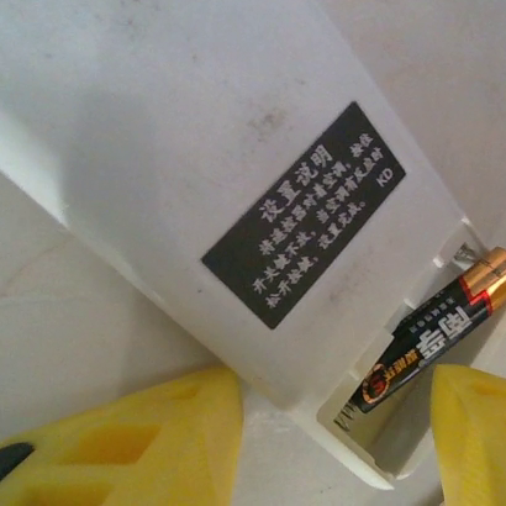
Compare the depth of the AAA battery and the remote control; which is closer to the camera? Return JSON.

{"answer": "remote control"}

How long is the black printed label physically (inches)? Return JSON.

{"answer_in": 1.5}

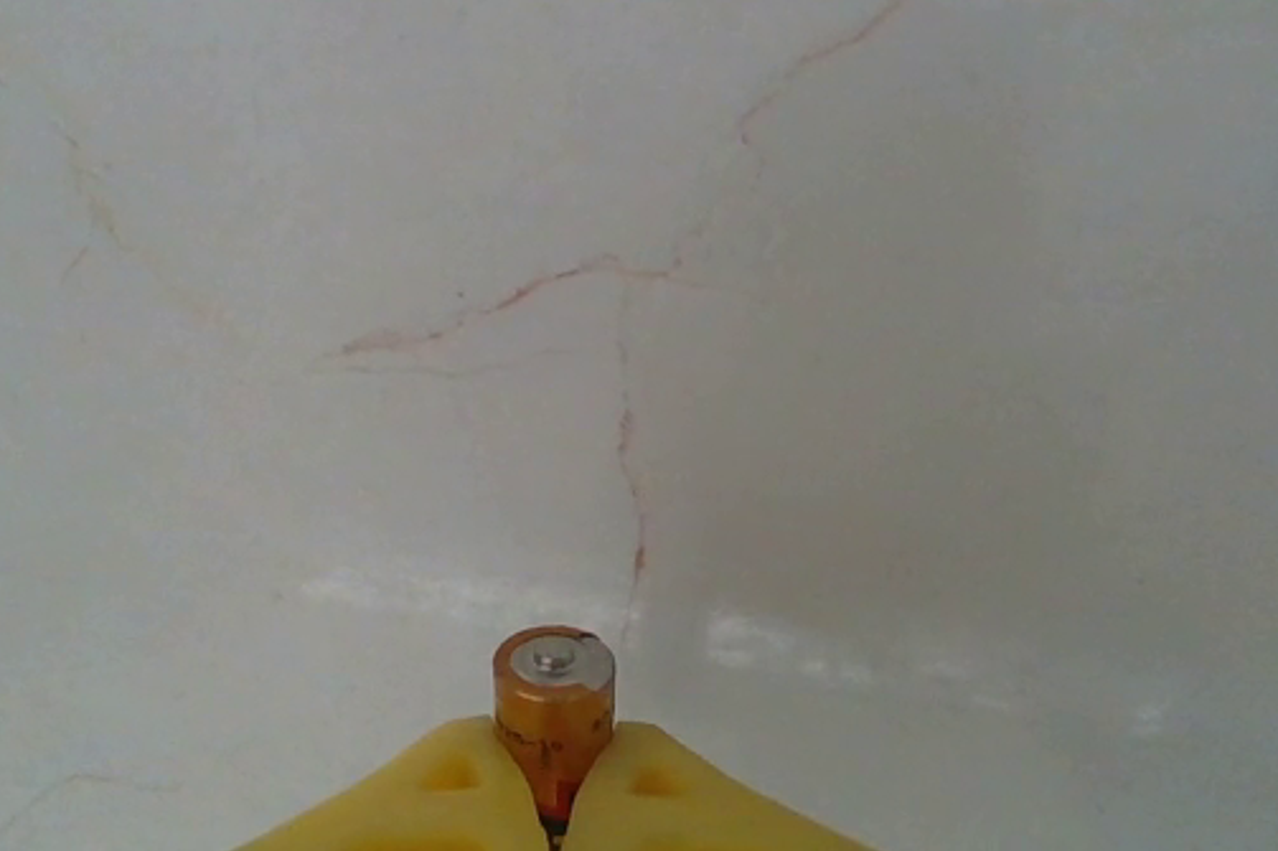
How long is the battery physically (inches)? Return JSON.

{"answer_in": 0.7}

